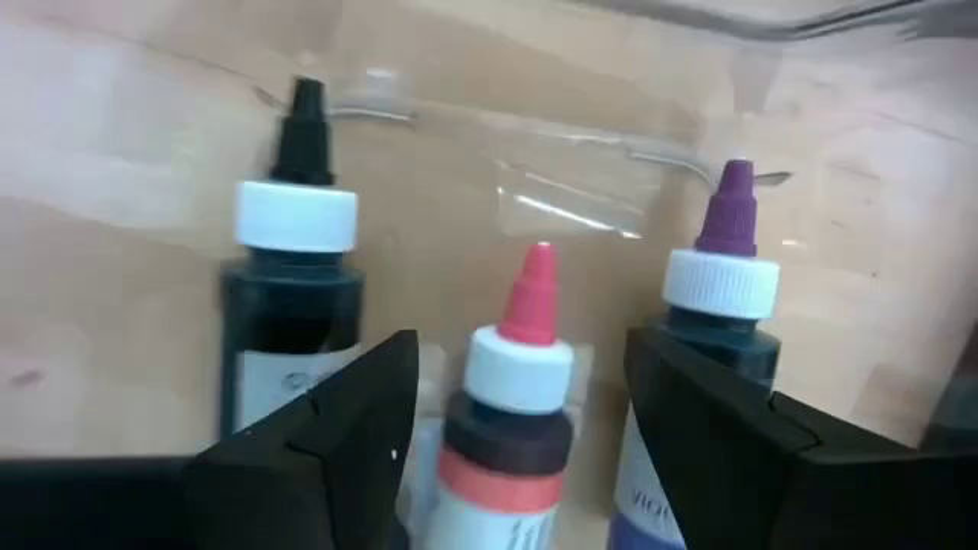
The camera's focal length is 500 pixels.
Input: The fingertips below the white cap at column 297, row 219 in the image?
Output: yes
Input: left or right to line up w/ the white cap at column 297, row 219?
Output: left
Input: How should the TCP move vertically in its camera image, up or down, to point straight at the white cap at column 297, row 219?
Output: up
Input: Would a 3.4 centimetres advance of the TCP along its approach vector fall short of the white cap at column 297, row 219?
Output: no
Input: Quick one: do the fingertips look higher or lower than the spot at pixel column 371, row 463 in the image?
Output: higher
